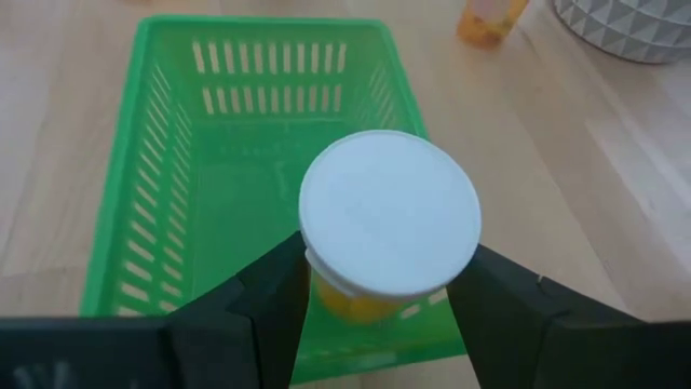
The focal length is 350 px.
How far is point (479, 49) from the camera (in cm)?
26.9
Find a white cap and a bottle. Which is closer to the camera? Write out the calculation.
White cap: pixel (390, 204), depth ~ 8.7 cm
Bottle: pixel (483, 19), depth ~ 25.3 cm
Compare the depths: 8.7 < 25.3
Closer: white cap
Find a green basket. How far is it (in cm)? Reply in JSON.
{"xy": [251, 88], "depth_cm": 18.5}
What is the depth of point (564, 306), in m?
0.062
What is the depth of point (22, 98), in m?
0.192
